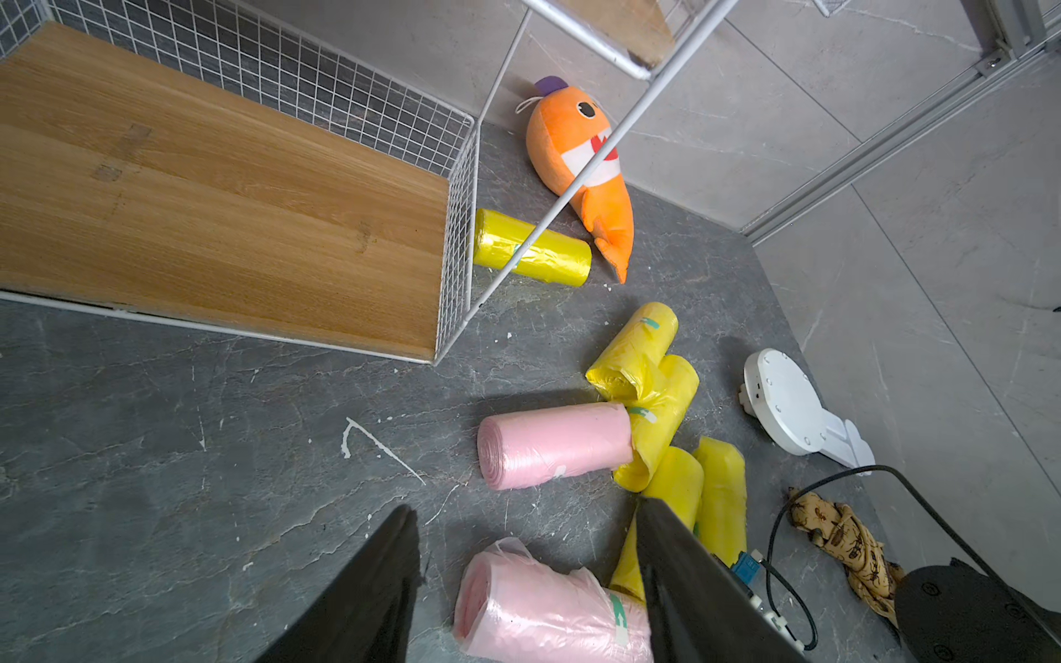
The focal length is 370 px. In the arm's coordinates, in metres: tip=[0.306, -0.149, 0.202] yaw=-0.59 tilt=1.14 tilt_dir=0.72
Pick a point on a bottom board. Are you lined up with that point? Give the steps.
Bottom board: at (230, 219)
Where the gripper would land if lowered straight down: (378, 564)
Error right in the picture ≈ -0.148 m
Error up in the picture ≈ 0.190 m
Picture right, in the arm's axes = (cos(yaw), sin(yaw)) = (cos(-0.59), sin(-0.59)) = (0.831, -0.556)
Picture up, in the arm's axes = (-sin(yaw), cos(yaw)) = (0.556, 0.831)
Move = error right × picture right + error up × picture up = -0.148 × (0.831, -0.556) + 0.190 × (0.556, 0.831) = (-0.017, 0.240) m
Target = tip + move = (0.306, -0.149) + (-0.017, 0.240) = (0.289, 0.091) m
Length of the move = √((-0.017)² + 0.240²) = 0.241 m
Lined up (within 0.02 m)? 0.241 ≥ 0.02, so no
